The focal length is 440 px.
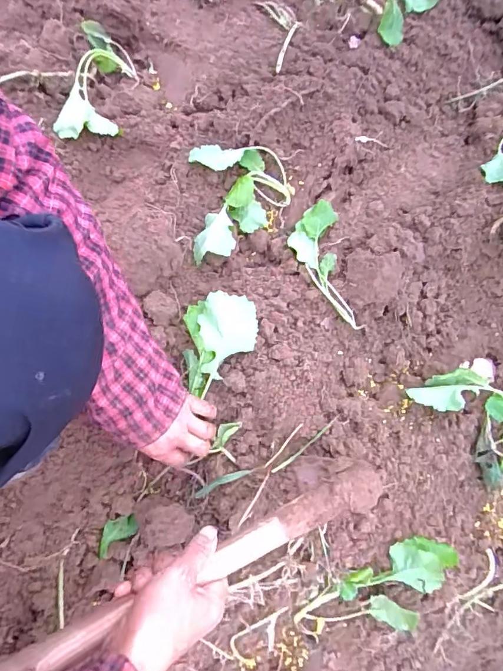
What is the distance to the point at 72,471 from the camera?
1.603 feet

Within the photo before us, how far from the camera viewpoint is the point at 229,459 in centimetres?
52.9

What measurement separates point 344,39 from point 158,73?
0.895 feet

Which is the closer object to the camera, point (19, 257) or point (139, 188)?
point (19, 257)

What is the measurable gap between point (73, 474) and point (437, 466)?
0.43 meters

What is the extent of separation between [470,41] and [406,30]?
0.10 metres

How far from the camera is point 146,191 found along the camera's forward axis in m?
0.58

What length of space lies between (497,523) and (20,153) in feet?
2.35

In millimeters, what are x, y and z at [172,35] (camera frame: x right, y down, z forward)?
(-117, -443, 657)

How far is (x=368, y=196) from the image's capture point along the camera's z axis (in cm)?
61.8

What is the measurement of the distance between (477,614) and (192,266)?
0.59m

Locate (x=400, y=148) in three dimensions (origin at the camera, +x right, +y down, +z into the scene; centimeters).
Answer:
(21.2, -26.7, 63.3)

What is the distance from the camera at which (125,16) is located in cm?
61.6

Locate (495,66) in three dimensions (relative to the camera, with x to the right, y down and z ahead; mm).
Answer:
(368, -406, 671)

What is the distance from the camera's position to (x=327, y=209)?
1.950 ft

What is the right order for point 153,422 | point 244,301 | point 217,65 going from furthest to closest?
point 217,65
point 244,301
point 153,422

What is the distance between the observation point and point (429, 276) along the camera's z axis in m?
0.58

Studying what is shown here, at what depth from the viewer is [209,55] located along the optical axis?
25.35 inches

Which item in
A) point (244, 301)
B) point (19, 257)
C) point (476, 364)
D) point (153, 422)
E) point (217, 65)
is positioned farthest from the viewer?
point (217, 65)

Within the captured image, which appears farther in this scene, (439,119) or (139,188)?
(439,119)

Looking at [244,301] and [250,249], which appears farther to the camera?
[250,249]

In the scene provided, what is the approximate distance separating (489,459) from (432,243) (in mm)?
290

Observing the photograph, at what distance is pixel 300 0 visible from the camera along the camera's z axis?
70.2 cm
